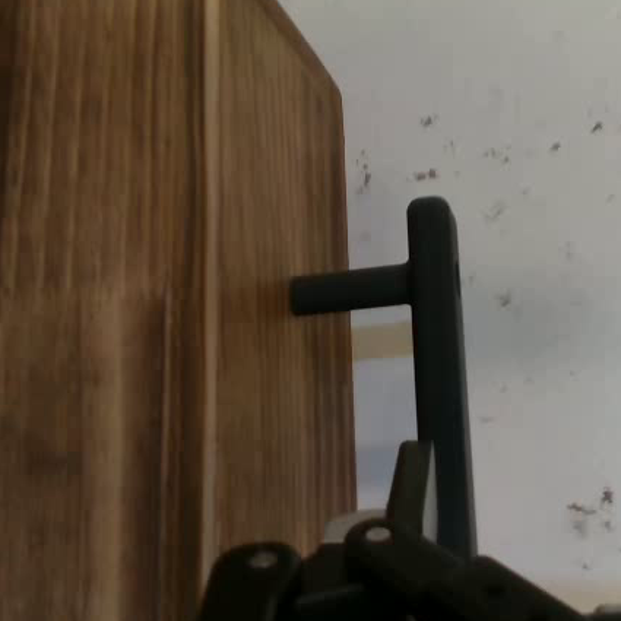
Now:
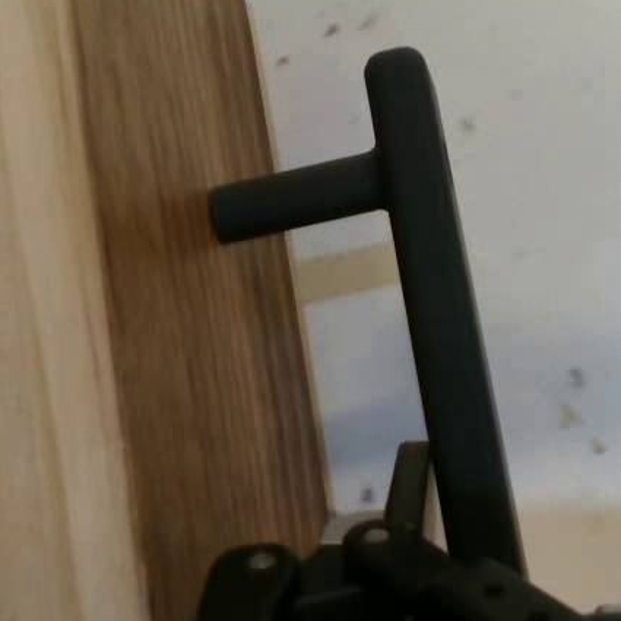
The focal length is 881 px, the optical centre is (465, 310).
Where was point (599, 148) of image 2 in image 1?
out of view
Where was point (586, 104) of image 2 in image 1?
out of view
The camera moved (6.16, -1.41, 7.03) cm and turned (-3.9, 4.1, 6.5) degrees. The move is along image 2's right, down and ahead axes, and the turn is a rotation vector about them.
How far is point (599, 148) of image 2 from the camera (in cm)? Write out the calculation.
Same point in image 1: out of view, so can't triangulate
Depth ≈ 26.2 cm
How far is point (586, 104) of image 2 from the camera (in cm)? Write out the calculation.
Same point in image 1: out of view, so can't triangulate
Depth ≈ 26.5 cm
